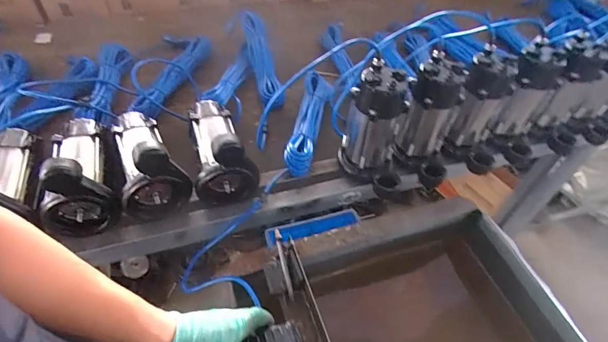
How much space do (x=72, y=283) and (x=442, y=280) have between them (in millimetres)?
992

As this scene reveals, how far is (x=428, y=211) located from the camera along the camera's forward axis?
2.556ft

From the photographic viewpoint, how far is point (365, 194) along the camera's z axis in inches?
31.49

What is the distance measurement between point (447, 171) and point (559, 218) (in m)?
1.012

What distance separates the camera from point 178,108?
0.855m

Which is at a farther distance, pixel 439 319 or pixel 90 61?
pixel 439 319

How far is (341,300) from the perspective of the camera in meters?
1.163

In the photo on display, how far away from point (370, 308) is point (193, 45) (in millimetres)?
954

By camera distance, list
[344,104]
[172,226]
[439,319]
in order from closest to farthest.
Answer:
[172,226] < [344,104] < [439,319]

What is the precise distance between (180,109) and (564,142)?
0.969 meters

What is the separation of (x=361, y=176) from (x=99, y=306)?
553 mm

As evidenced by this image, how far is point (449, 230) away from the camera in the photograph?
81.3cm

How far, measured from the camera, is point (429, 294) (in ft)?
3.642

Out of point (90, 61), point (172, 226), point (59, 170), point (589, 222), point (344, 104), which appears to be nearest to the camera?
point (59, 170)

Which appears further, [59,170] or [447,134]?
[447,134]

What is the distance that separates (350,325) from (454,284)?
13.22 inches

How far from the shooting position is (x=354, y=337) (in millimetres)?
1106

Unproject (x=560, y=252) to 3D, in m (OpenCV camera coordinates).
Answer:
(1.165, 0.370, 1.651)

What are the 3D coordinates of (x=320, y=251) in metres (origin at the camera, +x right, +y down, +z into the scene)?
(0.032, 0.153, 0.699)

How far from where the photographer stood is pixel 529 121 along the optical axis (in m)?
0.863

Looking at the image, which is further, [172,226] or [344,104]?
[344,104]

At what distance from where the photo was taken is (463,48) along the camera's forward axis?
961 mm

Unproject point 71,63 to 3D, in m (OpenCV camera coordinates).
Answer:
(-0.610, -0.283, 0.957)
